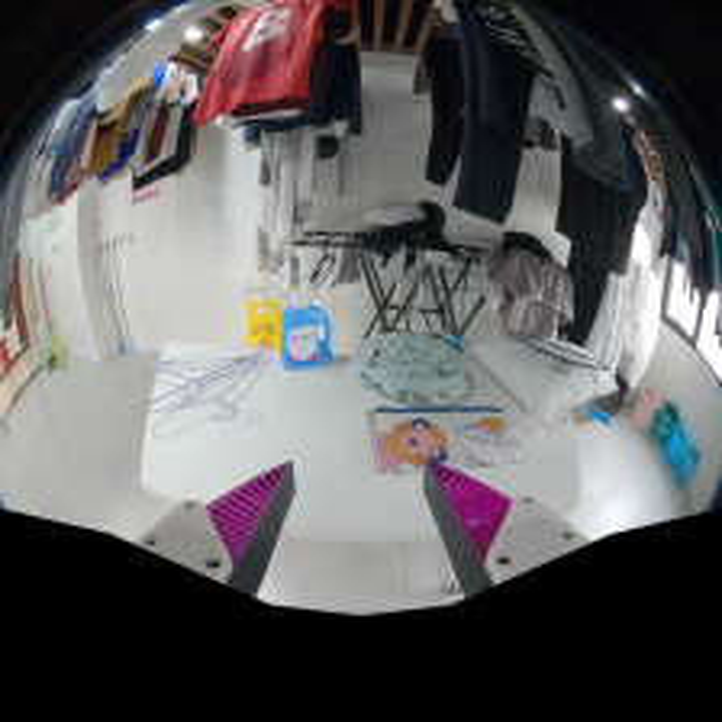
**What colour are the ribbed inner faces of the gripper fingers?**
Magenta purple

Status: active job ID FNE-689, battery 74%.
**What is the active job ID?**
The active job ID is FNE-689.

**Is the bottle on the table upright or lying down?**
It is standing upright.

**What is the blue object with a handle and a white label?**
It is a jug-style bottle, probably of laundry detergent.

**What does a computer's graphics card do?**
It processes and renders images for display on a screen.

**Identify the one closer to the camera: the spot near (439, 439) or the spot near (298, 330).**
The spot near (439, 439), I think.

